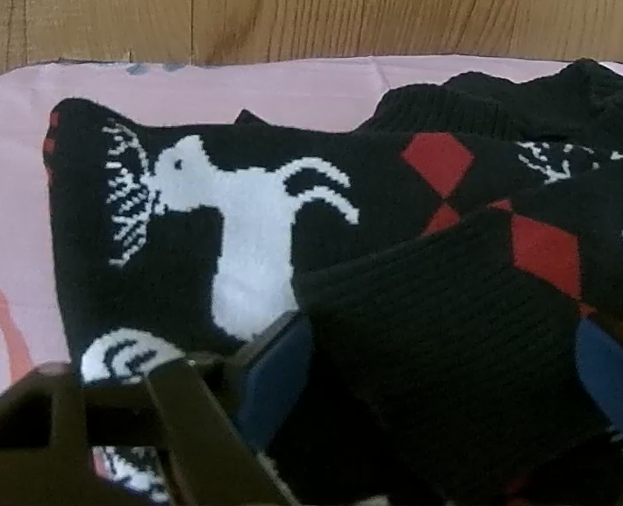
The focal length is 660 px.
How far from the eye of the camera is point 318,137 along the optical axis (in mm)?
190

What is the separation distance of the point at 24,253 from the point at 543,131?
0.192 meters

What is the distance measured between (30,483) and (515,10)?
1.105ft

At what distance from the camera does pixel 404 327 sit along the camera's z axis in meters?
0.158

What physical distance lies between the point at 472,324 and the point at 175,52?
0.225 m

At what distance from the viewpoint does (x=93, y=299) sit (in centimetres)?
15.6

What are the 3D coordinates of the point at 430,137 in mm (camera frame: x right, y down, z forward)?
(37, -36, 199)

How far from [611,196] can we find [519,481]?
0.100 meters

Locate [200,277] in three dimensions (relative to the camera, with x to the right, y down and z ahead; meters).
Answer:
(-0.028, 0.007, 0.166)

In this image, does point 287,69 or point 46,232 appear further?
point 287,69

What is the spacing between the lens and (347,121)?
0.934 feet

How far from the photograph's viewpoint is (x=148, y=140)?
0.174 m

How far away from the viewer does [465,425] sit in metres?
0.143

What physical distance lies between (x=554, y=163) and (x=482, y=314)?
0.074 meters

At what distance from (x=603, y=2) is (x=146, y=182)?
29.1 centimetres

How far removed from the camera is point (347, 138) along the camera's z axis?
193 mm

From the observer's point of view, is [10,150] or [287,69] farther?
[287,69]

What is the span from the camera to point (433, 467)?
0.452ft

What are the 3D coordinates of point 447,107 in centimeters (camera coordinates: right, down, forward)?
(4.9, -5.3, 23.0)

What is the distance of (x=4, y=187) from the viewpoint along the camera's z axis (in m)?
0.225

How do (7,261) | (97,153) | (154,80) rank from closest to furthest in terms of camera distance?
(97,153)
(7,261)
(154,80)

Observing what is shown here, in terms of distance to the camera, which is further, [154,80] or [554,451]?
[154,80]

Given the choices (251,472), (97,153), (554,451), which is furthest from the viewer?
(97,153)
